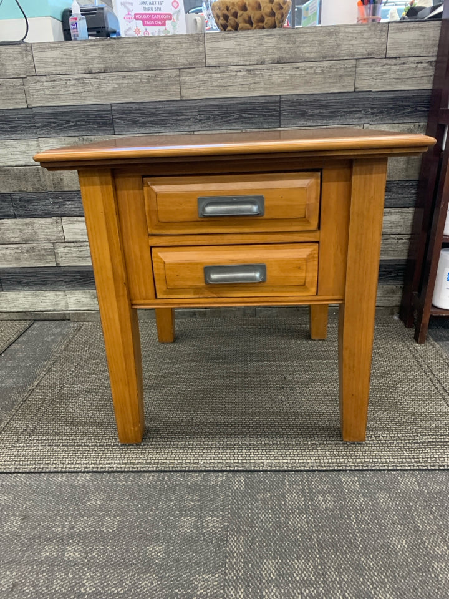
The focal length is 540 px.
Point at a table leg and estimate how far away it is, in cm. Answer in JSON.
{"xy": [361, 296], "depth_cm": 100.4}
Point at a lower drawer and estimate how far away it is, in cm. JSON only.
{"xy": [236, 271], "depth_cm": 99.3}
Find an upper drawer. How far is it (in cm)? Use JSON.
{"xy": [232, 203], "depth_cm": 95.6}
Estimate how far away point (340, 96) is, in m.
1.459
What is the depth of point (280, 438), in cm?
113.9
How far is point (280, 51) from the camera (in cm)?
142.4
